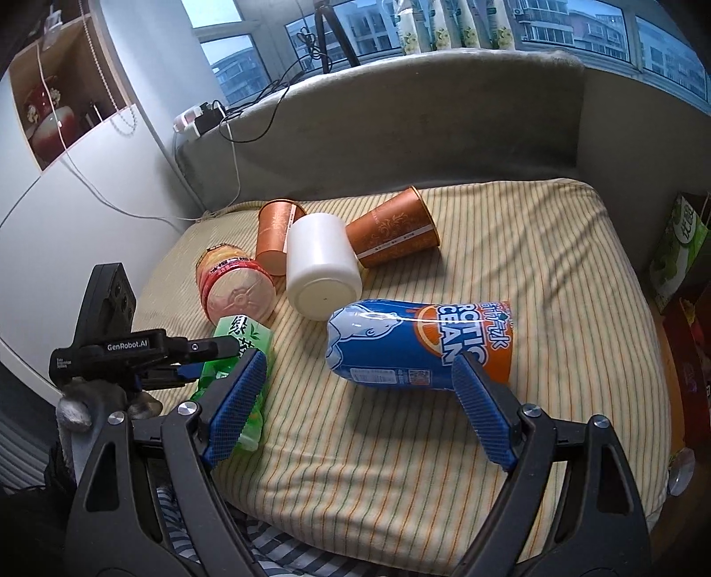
Q: gripper aperture needed for the white cup at (324,281), in cm? Roughly is fine. Reply in plain English.
A: Maybe 7 centimetres.
Q: Guess how far the striped cloth at (378,476) is from the lens. (Unit: cm) Roughly is fine. Reply in plain English.
A: 16 centimetres or so.
Q: What is the true length of the white cup at (324,281), not its size in pixels, in cm? Roughly is fine. Reply in plain English.
A: I'd put the white cup at (324,281) at 11 centimetres.
Q: Next, the distance between the striped cloth at (378,476) and the brown paper cup at (401,227). (Unit: cm) Roughly is fine. Reply in plain English.
A: Around 22 centimetres.
